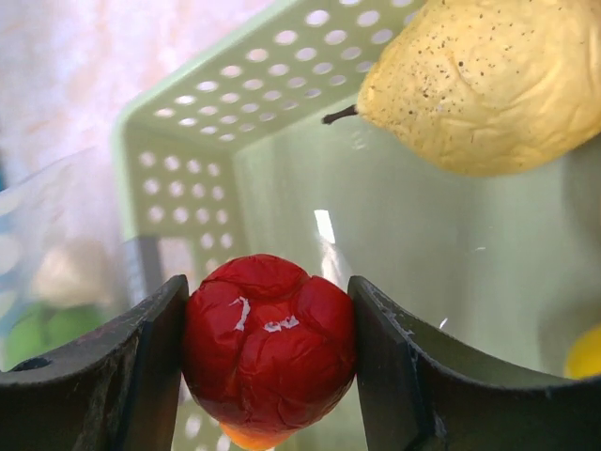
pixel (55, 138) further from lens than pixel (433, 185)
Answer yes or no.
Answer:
Yes
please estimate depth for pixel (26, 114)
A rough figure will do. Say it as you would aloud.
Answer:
Forty-two centimetres
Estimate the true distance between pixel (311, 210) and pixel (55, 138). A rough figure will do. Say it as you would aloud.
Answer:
Thirty centimetres
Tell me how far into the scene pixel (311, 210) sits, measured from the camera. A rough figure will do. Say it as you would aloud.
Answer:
Twenty-four centimetres
